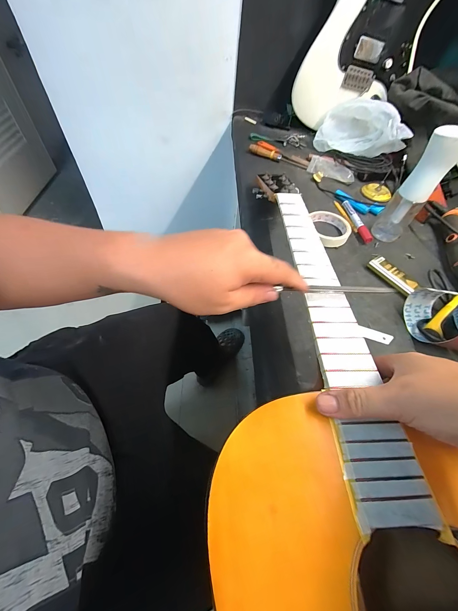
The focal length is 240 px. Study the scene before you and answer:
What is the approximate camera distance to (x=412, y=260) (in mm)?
479

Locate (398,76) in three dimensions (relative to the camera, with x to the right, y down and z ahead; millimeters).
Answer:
(467, -629, 663)

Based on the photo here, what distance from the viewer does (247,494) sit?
7.14 inches

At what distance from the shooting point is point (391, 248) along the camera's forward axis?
19.60 inches

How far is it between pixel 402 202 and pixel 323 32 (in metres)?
0.544

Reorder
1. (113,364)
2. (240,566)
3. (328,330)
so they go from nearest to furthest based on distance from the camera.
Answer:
(240,566) → (328,330) → (113,364)

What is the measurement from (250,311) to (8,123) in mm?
1853

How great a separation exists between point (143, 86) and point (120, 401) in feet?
4.892

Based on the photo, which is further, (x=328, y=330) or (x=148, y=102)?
(x=148, y=102)

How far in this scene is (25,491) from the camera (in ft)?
0.726

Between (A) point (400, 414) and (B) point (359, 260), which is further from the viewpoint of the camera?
(B) point (359, 260)

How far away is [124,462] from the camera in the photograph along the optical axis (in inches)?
18.00

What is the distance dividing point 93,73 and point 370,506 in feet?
5.795

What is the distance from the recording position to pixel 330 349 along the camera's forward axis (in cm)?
33.8

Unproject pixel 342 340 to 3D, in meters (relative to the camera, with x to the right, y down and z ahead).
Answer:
(0.164, 0.050, 0.348)

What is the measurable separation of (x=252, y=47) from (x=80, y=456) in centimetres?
110.0

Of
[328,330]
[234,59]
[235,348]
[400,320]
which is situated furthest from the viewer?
[235,348]

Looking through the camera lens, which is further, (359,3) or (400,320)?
(359,3)

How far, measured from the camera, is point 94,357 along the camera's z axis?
0.512 metres

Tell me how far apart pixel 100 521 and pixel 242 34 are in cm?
114.9

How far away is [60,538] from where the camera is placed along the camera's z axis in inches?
8.65

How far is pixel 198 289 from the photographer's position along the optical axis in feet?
0.672

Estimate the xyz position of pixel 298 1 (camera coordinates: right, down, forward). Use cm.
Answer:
(19.3, -83.8, 66.7)
